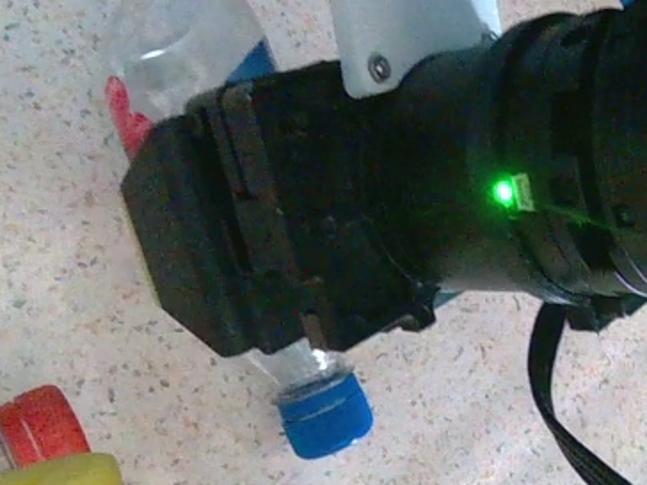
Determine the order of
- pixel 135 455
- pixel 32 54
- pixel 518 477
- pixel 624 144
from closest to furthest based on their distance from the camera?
pixel 624 144
pixel 135 455
pixel 32 54
pixel 518 477

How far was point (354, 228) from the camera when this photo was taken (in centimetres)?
15.1

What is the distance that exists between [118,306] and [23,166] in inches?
2.31

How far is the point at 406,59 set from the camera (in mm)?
149

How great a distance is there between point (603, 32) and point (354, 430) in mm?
162

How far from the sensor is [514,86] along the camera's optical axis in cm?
12.3

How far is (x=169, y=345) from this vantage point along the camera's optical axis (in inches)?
10.12

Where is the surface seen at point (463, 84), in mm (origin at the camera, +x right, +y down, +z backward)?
(28, -31, -134)

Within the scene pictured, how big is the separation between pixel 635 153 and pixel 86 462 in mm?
89

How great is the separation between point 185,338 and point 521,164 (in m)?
0.170

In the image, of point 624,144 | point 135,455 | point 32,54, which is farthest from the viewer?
point 32,54

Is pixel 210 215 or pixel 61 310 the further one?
pixel 61 310

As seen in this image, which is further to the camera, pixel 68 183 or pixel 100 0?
pixel 100 0

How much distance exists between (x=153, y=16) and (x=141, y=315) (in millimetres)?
103

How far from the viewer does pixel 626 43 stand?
106 millimetres

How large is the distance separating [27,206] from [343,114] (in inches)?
5.81

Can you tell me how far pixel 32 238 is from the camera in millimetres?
248

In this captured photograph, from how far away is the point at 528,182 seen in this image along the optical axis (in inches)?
4.73

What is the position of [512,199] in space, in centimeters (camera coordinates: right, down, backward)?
(3.5, -0.8, -12.4)

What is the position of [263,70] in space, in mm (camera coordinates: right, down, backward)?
(-20, -59, -241)

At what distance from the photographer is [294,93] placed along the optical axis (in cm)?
14.2

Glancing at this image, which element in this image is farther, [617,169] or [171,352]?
[171,352]

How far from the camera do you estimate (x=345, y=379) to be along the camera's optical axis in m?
0.241
